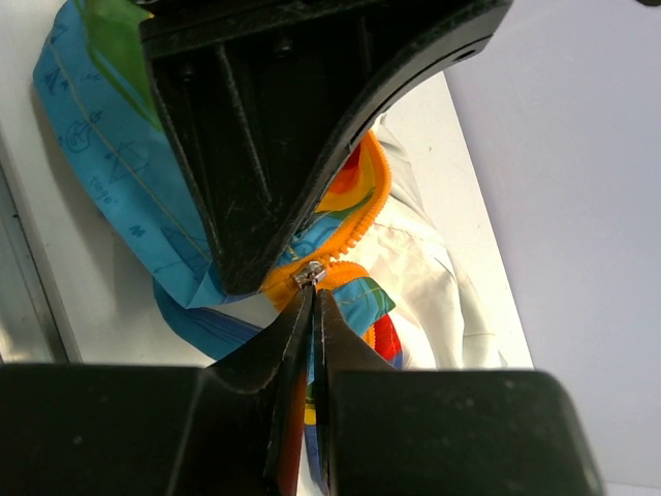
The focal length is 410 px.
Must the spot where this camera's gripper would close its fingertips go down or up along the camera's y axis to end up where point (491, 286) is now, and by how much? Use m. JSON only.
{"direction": "down", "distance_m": 0.038}

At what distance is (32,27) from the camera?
0.227m

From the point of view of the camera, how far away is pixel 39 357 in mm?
197

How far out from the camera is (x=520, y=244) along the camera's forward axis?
738mm

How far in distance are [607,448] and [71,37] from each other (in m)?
0.937

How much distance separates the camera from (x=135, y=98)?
0.595 ft

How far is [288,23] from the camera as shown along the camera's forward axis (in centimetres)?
10.4

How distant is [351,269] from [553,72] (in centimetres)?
66.9

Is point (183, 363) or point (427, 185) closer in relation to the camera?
point (183, 363)

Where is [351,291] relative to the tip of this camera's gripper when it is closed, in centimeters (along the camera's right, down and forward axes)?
(1.4, -0.2, 0.8)

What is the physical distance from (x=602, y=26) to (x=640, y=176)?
9.08 inches

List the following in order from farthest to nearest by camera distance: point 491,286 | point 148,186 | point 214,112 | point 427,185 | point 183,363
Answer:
1. point 491,286
2. point 427,185
3. point 183,363
4. point 148,186
5. point 214,112

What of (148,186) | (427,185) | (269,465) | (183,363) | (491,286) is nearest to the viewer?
(269,465)

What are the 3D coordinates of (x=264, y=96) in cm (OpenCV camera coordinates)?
(-2.0, -4.7, 12.0)

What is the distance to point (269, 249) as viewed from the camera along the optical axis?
0.136 m

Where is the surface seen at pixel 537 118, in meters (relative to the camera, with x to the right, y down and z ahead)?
(0.349, -0.229, 0.676)

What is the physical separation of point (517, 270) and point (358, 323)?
685 millimetres

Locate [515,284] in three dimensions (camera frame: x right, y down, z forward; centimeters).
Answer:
(34.9, 5.7, 75.9)

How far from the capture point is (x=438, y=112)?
2.239 feet

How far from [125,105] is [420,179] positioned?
0.448 metres

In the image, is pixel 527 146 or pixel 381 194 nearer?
pixel 381 194

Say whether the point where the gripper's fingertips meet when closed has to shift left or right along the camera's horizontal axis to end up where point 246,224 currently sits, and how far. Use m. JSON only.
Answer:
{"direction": "left", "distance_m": 0.022}

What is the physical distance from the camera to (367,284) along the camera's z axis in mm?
162

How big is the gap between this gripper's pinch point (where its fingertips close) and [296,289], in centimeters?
0.7

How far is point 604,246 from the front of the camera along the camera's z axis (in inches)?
25.84

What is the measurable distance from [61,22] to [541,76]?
69.1 centimetres

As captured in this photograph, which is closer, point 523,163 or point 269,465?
point 269,465
